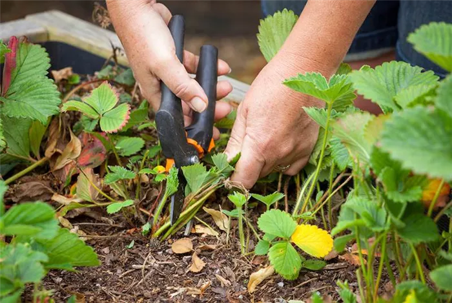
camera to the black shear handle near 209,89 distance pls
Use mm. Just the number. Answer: 880
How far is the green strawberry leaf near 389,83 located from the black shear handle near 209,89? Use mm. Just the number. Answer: 245
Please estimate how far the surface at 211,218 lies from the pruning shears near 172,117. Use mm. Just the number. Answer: 113
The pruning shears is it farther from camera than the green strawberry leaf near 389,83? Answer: Yes.
